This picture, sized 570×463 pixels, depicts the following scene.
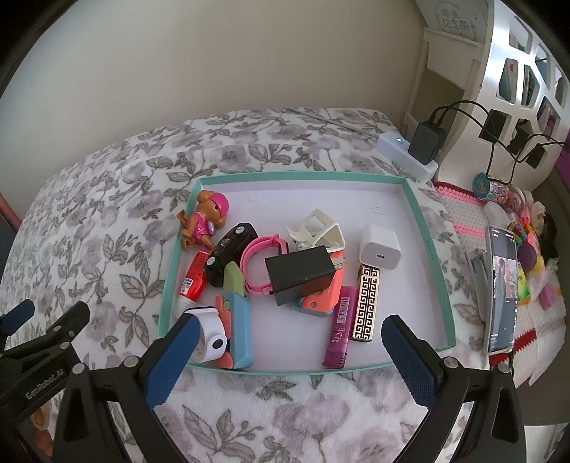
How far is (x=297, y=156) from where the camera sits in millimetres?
333

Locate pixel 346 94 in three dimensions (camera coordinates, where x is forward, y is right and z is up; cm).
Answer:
(43.9, 14.7, 39.6)

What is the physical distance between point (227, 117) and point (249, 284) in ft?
1.370

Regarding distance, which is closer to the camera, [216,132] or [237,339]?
[237,339]

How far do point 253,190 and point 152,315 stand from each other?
21.0 cm

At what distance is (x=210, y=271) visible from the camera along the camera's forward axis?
8.02 inches

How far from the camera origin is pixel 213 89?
40.9 cm

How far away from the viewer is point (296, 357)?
0.191 m

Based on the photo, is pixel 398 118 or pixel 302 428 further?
pixel 398 118

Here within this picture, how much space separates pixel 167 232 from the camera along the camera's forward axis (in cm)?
27.0

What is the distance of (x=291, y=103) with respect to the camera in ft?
1.508

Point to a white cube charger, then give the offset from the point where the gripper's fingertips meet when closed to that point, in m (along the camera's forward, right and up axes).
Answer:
(379, 247), offset (0.073, 0.088, 0.040)

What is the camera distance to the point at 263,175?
0.275 meters

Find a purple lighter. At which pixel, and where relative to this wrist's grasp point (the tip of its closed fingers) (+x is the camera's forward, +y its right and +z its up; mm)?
(340, 326), offset (64, 47, -34)

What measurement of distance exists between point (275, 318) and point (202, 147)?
13.44 inches

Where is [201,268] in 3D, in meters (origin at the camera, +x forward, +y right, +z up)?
(0.215, -0.090, -0.018)

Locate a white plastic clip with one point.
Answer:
[316, 228]

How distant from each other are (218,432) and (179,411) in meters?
0.046

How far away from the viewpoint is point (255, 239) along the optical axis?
23.0cm

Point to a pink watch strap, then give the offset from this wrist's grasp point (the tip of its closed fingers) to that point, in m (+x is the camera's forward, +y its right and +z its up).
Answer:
[262,249], offset (0.118, -0.031, 0.038)

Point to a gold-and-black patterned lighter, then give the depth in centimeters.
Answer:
[367, 303], 19.9 centimeters

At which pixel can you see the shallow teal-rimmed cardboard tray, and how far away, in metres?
(432, 249), 0.217 metres

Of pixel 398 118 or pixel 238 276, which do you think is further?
pixel 398 118
